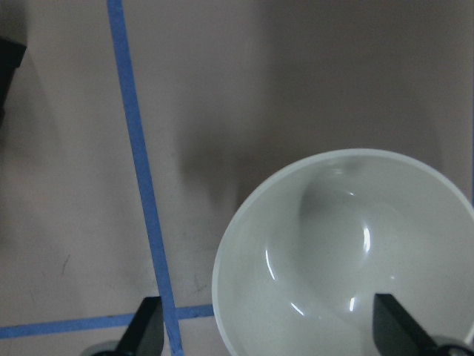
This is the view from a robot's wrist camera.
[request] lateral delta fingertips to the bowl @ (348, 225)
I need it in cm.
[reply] About 6.5 centimetres right, I think.
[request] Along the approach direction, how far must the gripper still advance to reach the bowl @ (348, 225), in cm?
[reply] Estimated 8.9 centimetres.
